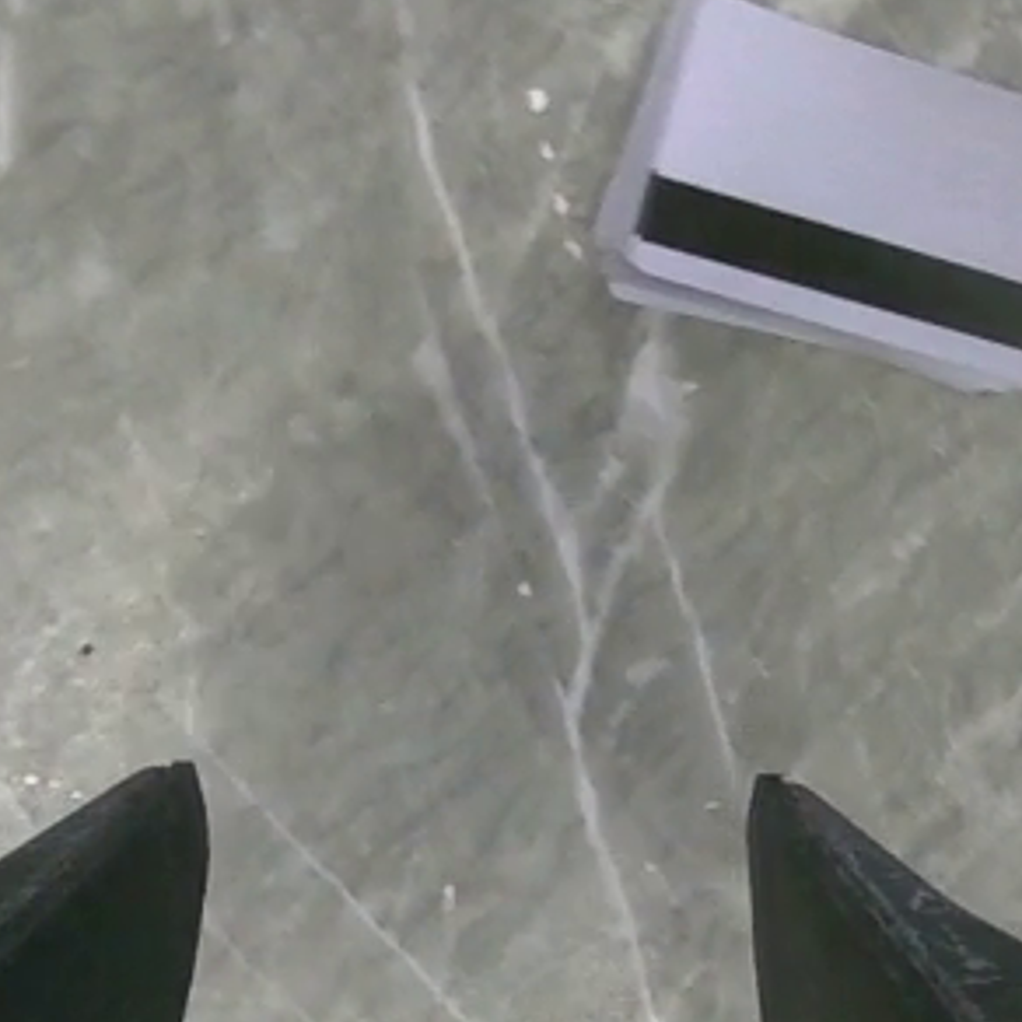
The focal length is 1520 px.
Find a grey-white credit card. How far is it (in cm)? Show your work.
Location: (852, 194)
Opposite edges: (808, 342), (902, 59)
Apparent size = sqrt((902 - 808)^2 + (342 - 59)^2) = 298 px
Physical size: about 5.7 cm
Depth = focal length * physical size / apparent size = 1520 * 5.7 / 298 = 29.1 cm
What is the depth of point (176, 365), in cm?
28.8
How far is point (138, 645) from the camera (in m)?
0.290
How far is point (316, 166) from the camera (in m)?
0.290
